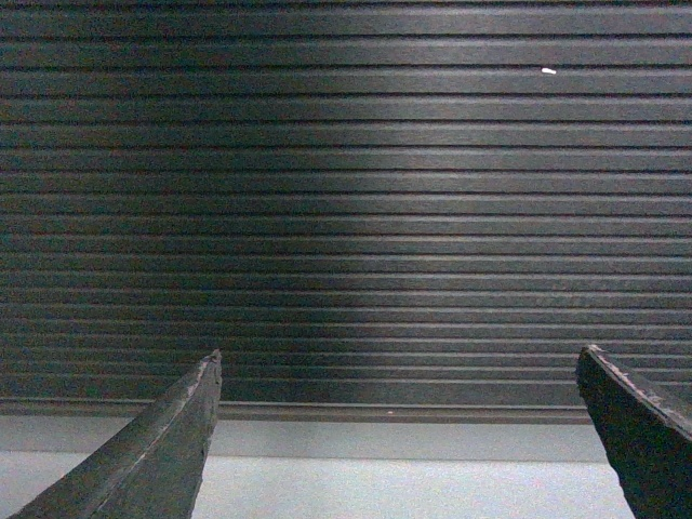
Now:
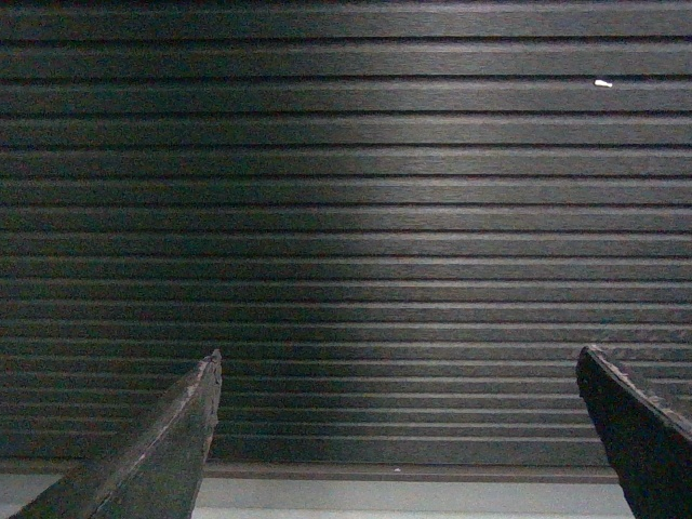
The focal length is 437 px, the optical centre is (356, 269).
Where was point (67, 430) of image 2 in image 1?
[104, 379]
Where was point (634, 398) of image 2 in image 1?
on the gripper
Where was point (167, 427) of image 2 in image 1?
on the gripper
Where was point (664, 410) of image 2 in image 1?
on the gripper
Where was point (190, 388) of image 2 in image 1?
on the gripper
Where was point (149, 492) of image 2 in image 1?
on the gripper
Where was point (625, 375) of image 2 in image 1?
on the gripper
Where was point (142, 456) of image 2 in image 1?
on the gripper
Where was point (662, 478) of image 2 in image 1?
on the gripper
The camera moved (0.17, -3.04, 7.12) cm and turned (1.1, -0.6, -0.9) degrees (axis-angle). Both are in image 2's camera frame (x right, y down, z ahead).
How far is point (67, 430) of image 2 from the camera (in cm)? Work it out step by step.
Match in image 1: (104, 379)
Lens distortion: small
Without the rotation = (104, 379) rotated by (-1.1, 0.6, 0.9) degrees = (107, 383)
Disparity in y = 383 − 430 = -47 px
Pixels from centre = 383 − 269 = 114 px
Depth = (focal length × move down − pixels from centre × move ahead) / disparity = (437 × (-3.04) − 114 × 7.12) / (-47) = (-1328.48 − 811.68) / (-47) = -2140.16 / (-47) = 45.5 cm
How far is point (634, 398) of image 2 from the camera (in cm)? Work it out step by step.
Match in image 1: it moves with the camera, so can't triangulate
Depth by eye ≈ 8.0 cm
